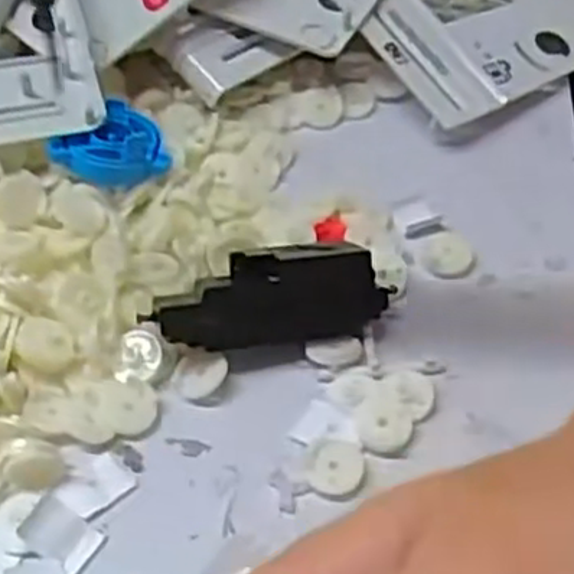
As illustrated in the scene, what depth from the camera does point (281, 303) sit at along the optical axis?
0.391 m

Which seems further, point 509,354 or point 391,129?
point 391,129

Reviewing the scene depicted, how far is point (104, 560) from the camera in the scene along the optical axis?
348 millimetres

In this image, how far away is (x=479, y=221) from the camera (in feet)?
1.528

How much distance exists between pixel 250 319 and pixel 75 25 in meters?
0.185

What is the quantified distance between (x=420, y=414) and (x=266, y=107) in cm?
20.8

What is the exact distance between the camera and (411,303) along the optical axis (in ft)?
1.414

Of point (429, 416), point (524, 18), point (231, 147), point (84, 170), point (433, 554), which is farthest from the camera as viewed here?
point (524, 18)

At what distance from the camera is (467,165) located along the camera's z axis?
49.8cm

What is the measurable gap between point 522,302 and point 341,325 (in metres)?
0.089

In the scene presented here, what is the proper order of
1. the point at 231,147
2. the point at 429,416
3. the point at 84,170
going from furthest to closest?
the point at 231,147 → the point at 84,170 → the point at 429,416

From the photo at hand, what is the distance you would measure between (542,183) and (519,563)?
333 millimetres

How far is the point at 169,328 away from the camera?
0.389 meters

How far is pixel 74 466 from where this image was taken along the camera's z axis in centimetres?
37.2

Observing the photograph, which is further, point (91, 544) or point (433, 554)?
point (91, 544)

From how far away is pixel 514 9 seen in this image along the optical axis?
550 millimetres

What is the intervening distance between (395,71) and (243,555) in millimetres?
284

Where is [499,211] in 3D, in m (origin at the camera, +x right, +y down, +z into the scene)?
(0.104, -0.037, 0.472)

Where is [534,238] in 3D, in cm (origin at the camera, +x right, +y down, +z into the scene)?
(11.7, -2.3, 45.7)

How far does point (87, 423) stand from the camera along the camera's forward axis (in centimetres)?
38.1

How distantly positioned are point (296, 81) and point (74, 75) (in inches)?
5.24

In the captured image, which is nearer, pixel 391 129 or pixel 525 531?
pixel 525 531

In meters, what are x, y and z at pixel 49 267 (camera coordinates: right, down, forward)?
(-0.106, -0.009, 0.421)
